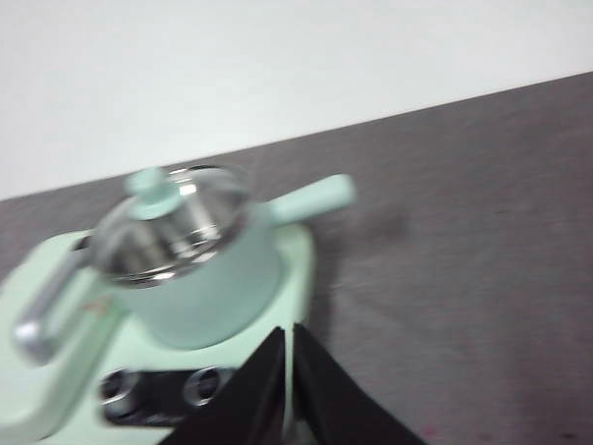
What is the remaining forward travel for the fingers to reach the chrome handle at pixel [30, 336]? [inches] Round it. 8 in
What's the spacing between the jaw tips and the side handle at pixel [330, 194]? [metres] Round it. 0.28 m
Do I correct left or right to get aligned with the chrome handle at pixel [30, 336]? Left
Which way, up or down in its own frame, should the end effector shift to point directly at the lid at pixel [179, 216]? Down
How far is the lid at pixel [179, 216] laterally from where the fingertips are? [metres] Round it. Left 0.09 m
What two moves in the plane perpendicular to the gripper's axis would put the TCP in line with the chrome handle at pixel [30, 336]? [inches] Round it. Left 8 in and down 5 in
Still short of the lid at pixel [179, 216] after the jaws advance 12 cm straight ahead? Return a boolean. True
